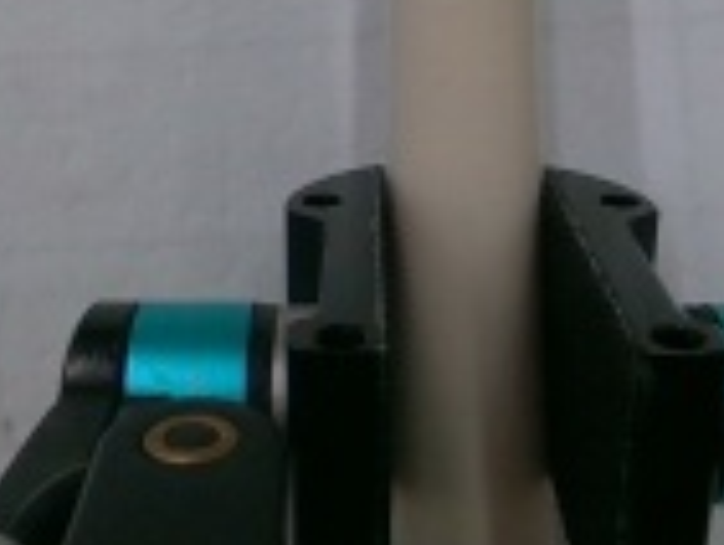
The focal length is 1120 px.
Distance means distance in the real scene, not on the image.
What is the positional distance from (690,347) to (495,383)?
0.064 ft

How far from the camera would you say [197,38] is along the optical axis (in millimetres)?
115

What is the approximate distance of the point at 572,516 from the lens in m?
0.08

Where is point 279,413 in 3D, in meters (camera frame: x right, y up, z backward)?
(-0.005, -0.009, -0.073)

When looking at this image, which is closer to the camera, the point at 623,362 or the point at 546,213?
the point at 623,362

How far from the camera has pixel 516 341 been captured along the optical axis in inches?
3.53

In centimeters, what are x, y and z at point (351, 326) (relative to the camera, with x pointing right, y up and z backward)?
(-0.1, -0.3, -7.2)

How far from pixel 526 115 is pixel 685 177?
27 mm

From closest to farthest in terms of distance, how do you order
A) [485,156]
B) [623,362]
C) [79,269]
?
1. [623,362]
2. [485,156]
3. [79,269]

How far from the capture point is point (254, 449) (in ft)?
0.22

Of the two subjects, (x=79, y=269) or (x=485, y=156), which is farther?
(x=79, y=269)

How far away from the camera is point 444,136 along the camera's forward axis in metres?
0.09

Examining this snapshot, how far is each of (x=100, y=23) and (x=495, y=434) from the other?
0.199ft

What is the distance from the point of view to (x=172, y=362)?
2.92 inches

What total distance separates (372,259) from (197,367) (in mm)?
16

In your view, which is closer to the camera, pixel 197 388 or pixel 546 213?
pixel 197 388

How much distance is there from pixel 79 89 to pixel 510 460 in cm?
6.0

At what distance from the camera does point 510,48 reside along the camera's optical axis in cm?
9.5

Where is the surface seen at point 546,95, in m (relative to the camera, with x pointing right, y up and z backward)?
(0.019, 0.018, -0.115)

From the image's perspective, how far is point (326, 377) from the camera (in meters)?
0.07

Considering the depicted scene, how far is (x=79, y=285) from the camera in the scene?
114 mm

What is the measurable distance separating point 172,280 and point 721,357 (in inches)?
2.39

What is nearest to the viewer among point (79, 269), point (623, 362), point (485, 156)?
point (623, 362)
